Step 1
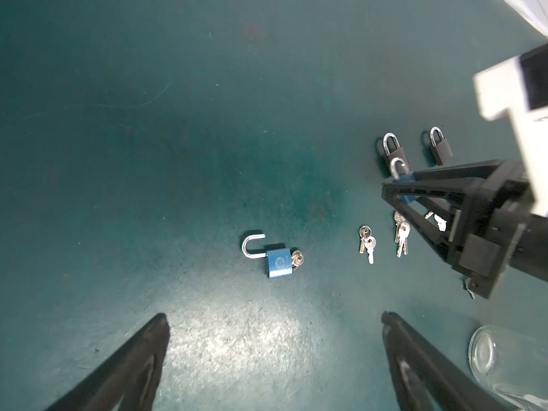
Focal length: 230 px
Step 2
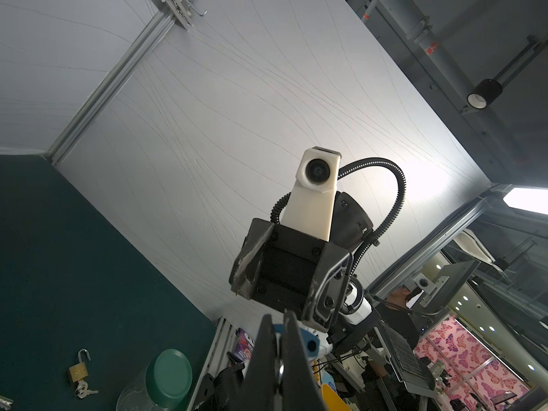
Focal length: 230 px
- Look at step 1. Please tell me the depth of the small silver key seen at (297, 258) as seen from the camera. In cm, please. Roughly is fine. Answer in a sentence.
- The estimated depth of the small silver key seen at (297, 258) from the camera is 24 cm.
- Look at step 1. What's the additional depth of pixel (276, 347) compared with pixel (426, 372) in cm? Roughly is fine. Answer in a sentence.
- From the viewpoint, pixel (276, 347) is farther than pixel (426, 372) by approximately 15 cm.
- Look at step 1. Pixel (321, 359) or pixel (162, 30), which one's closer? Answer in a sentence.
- Of pixel (162, 30) and pixel (321, 359), nearest the camera position is pixel (162, 30).
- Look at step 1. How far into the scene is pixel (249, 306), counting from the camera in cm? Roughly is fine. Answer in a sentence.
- The distance from the camera to pixel (249, 306) comes out to 22 cm.
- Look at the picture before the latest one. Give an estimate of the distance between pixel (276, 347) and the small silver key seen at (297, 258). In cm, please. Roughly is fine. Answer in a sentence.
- Taking depth into account, pixel (276, 347) and the small silver key seen at (297, 258) are 8 cm apart.
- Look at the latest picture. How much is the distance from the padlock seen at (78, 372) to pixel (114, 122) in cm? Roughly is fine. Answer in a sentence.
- The actual distance between the padlock seen at (78, 372) and pixel (114, 122) is close to 63 cm.
